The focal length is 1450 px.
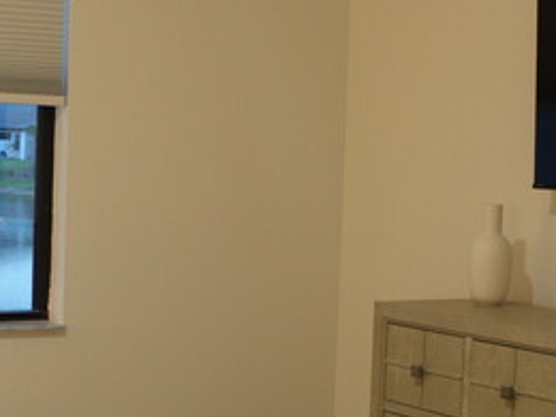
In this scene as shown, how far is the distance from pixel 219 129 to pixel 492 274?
44.7 inches

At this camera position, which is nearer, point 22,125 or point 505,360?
point 505,360

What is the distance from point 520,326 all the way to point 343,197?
1.41m

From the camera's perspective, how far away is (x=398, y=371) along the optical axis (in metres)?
4.12

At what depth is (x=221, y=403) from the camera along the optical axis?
194 inches

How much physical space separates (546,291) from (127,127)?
1406 millimetres

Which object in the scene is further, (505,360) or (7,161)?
(7,161)

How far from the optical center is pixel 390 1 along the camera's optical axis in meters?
4.96

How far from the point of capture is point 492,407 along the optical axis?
150 inches

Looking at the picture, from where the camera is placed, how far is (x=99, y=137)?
182 inches

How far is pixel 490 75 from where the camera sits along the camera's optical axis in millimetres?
4547

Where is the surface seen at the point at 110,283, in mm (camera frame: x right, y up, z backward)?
(-542, -242, -4674)

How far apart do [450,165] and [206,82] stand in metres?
0.84

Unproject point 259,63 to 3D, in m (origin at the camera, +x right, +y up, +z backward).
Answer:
(-0.06, 0.49, -4.94)

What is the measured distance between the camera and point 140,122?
4.70 m

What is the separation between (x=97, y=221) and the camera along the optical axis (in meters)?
4.64

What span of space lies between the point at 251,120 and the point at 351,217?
1.65 ft

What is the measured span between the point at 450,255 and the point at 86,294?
1.16 m

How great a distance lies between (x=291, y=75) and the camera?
16.4 ft

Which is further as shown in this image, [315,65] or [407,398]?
[315,65]

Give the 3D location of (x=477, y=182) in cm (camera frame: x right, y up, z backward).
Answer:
(61, 8, -459)
